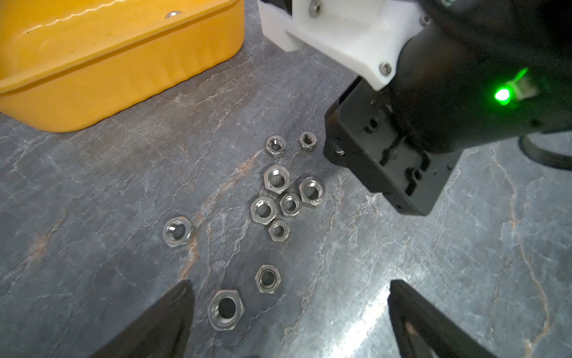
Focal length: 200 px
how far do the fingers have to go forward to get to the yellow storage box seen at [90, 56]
9.7 cm
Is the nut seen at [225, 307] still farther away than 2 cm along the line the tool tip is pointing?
yes
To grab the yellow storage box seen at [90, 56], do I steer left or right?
left
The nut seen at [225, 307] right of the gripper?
no
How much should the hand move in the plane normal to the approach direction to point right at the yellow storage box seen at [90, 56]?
13.7 cm to the left, then 9.5 cm up
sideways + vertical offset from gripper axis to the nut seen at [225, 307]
4.8 cm to the left, then 6.4 cm down
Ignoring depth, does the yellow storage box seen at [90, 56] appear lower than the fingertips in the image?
no
